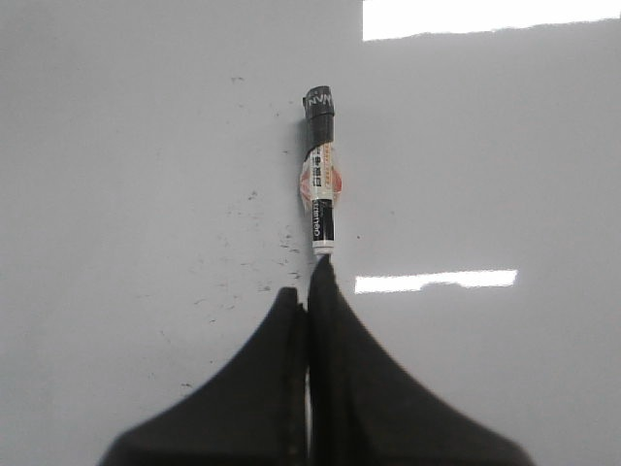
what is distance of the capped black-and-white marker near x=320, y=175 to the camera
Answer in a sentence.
It's about 32.2 cm away.
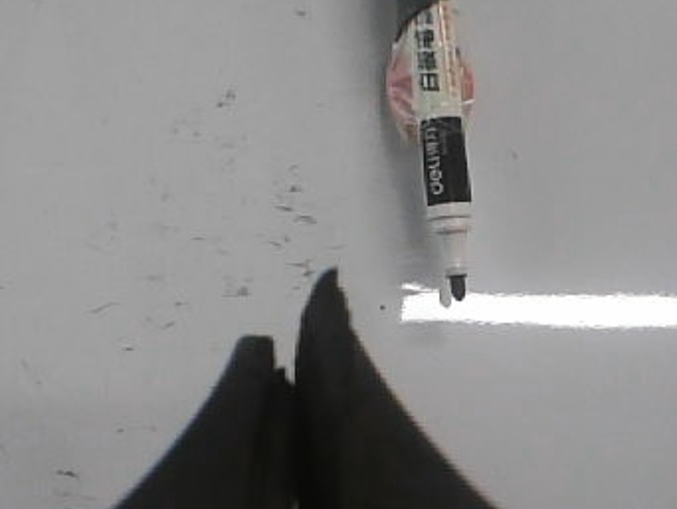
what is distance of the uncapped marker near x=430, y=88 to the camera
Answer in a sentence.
It's about 31.4 cm away.
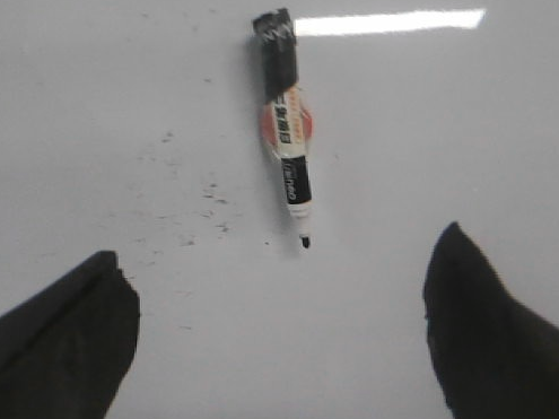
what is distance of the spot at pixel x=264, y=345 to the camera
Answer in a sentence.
It's about 36.5 cm away.
